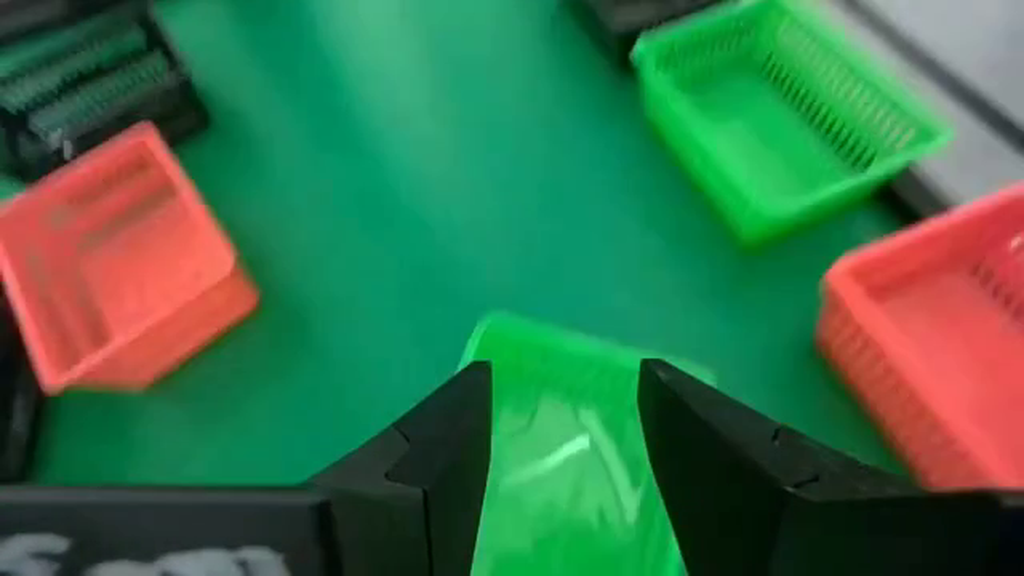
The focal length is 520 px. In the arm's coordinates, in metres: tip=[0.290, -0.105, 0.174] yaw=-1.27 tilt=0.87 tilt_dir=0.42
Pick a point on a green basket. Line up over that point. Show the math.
Green basket: at (794, 128)
Going straight down, the gripper lands at: (583, 494)
Gap right in the image: about 0.154 m
Gap up in the image: about 0.227 m
Image right, in the arm's axes = (cos(yaw), sin(yaw)) = (cos(-1.27), sin(-1.27)) = (0.296, -0.955)
Image up, in the arm's axes = (-sin(yaw), cos(yaw)) = (0.955, 0.296)
Move = gap right * image right + gap up * image up = 0.154 * (0.296, -0.955) + 0.227 * (0.955, 0.296) = (0.262, -0.080) m
Goal = tip + move = (0.290, -0.105) + (0.262, -0.080) = (0.552, -0.185) m
Length of the move = sqrt(0.262^2 + (-0.080)^2) = 0.274 m
Lined up before moving (within 0.02 m)? 0.274 >= 0.02, so no
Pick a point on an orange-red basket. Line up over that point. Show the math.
Orange-red basket: at (130, 288)
Going straight down, the gripper lands at: (583, 494)
Gap right in the image: about -0.306 m
Gap up in the image: about 0.137 m
Image right, in the arm's axes = (cos(yaw), sin(yaw)) = (cos(-1.27), sin(-1.27)) = (0.296, -0.955)
Image up, in the arm's axes = (-sin(yaw), cos(yaw)) = (0.955, 0.296)
Move = gap right * image right + gap up * image up = -0.306 * (0.296, -0.955) + 0.137 * (0.955, 0.296) = (0.040, 0.333) m
Goal = tip + move = (0.290, -0.105) + (0.040, 0.333) = (0.330, 0.228) m
Length of the move = sqrt(0.040^2 + 0.333^2) = 0.335 m
Lined up before moving (within 0.02 m)? 0.335 >= 0.02, so no
